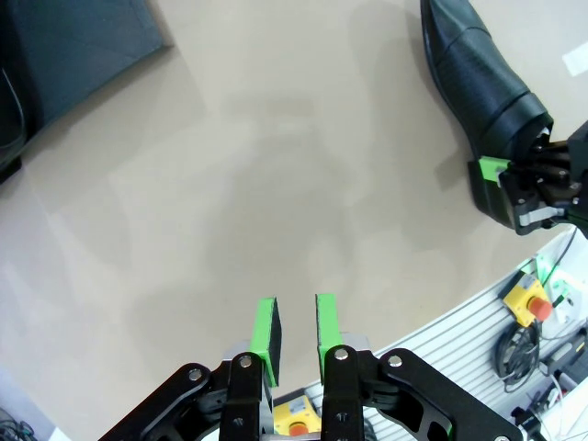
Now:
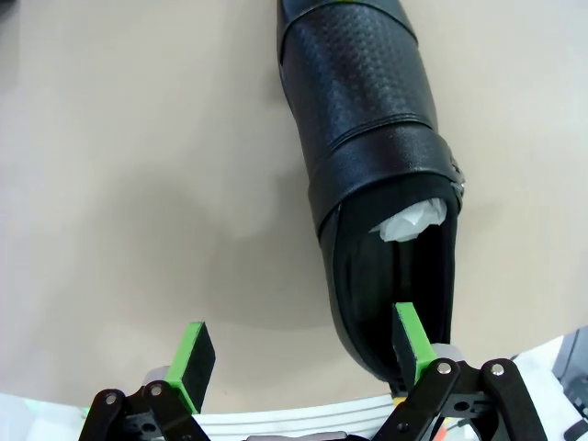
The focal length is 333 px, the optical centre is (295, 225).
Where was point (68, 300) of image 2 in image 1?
[294, 280]
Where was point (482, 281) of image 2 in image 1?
hidden
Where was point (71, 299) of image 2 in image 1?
[297, 277]
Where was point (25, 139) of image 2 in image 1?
[234, 159]
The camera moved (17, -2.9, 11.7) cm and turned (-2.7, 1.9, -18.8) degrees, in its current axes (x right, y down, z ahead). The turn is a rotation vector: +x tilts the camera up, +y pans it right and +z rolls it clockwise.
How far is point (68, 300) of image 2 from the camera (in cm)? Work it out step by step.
Same point in image 1: (294, 280)
Lens distortion: too large to triangulate
Depth ≈ 23.9 cm
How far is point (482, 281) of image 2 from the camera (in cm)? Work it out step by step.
Same point in image 1: hidden, so can't triangulate
Depth ≈ 25.0 cm
